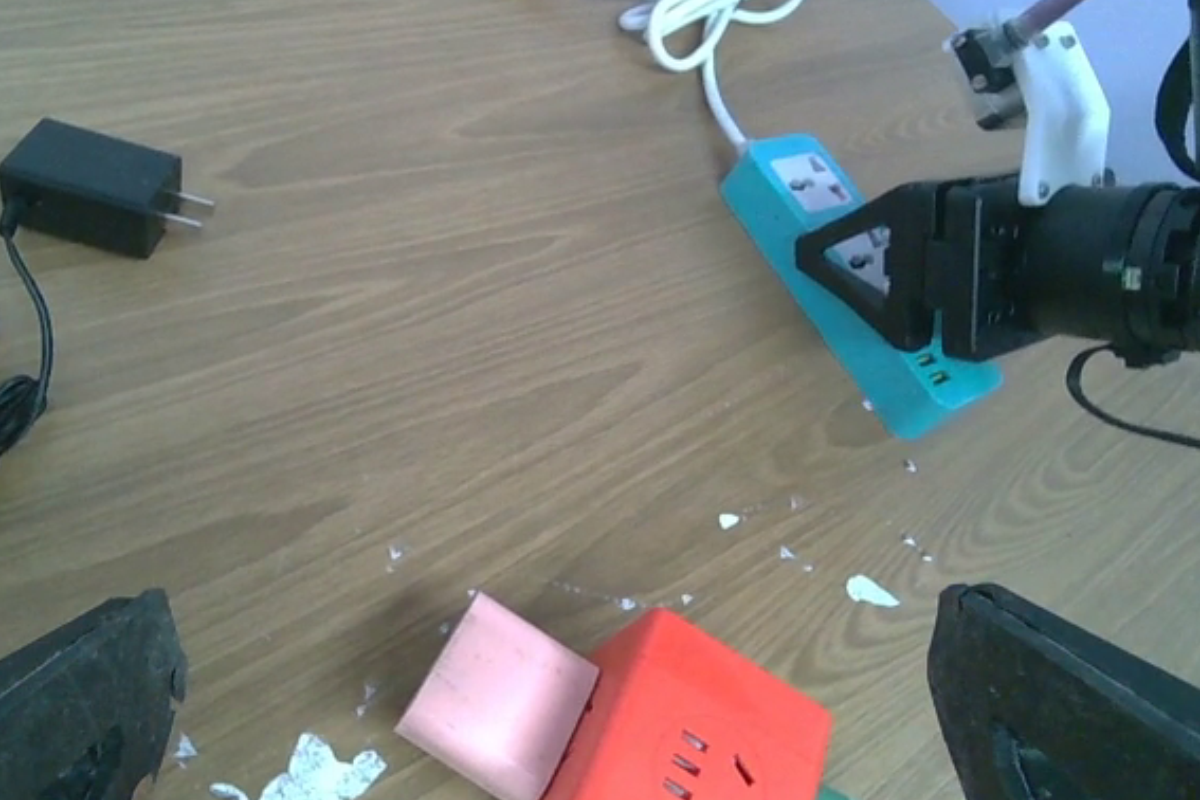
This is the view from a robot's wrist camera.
Operator: How far back from the lens is the pink block? Roughly is fine. Reply in plain English.
Robot: It's 9in away.
Operator: In this picture, how far from the camera is the teal power strip @ (786, 189)? Roughly is fine. Reply in plain English.
Robot: 16in from the camera.
